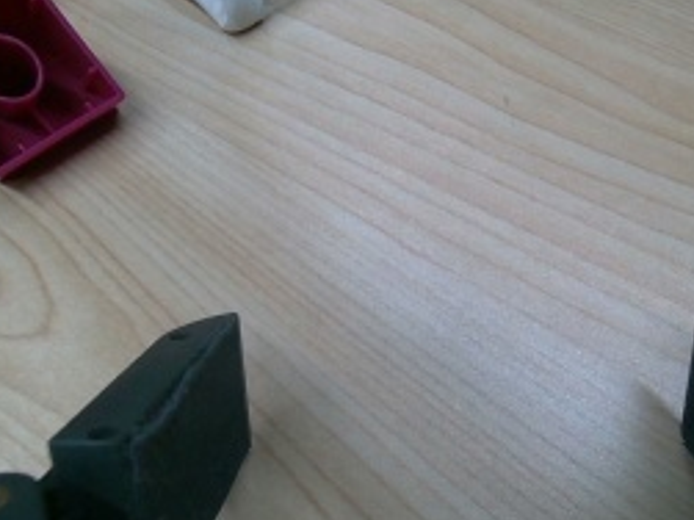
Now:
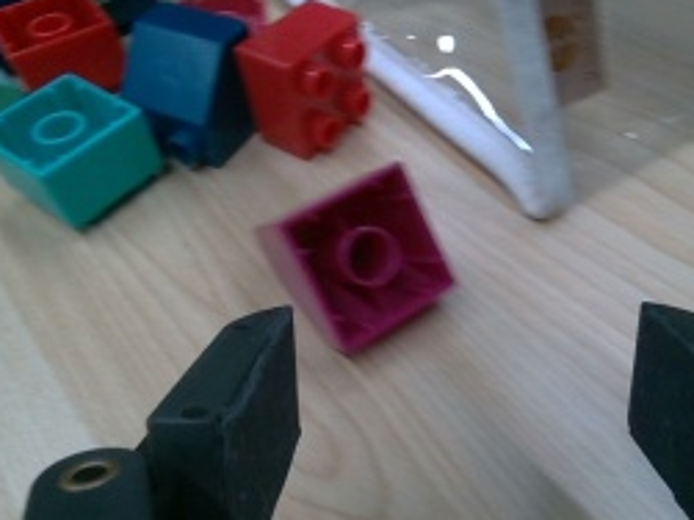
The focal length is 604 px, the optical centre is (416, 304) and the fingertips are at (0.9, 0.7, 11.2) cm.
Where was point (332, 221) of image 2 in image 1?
out of view
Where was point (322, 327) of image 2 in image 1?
out of view
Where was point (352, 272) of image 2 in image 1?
out of view
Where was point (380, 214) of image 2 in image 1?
[7, 20]
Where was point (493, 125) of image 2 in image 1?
out of view
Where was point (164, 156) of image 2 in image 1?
out of view
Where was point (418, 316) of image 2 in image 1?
[91, 136]
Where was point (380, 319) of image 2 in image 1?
[36, 140]
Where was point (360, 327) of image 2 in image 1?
[15, 151]
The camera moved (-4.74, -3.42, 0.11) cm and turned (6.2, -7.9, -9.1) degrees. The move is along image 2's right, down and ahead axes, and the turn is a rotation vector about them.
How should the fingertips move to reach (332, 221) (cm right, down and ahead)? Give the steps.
In image 1: out of view, so can't triangulate
Depth by eye ≈ 13.2 cm
Right of the camera = (x - centre x) · depth / focal length = (332 - 416) · 13.2 / 604 = -1.8 cm
Down from the camera = (y - centre y) · depth / focal length = (221 - 304) · 13.2 / 604 = -1.8 cm
From the fingertips = (right, down, depth) - fingertips = (-1.8, -1.8, 13.2) - (0.9, 0.7, 11.2) = (-2.7, -2.5, 2.0) cm
Would closing now pinch that exact spot? no
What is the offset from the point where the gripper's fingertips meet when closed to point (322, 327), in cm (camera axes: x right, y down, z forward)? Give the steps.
In image 1: out of view, so can't triangulate
Depth by eye ≈ 13.6 cm
Right of the camera = (x - centre x) · depth / focal length = (322 - 416) · 13.6 / 604 = -2.1 cm
Down from the camera = (y - centre y) · depth / focal length = (327 - 304) · 13.6 / 604 = 0.5 cm
From the fingertips = (right, down, depth) - fingertips = (-2.1, 0.5, 13.6) - (0.9, 0.7, 11.2) = (-3.0, -0.2, 2.4) cm
Would closing now pinch that exact spot? no
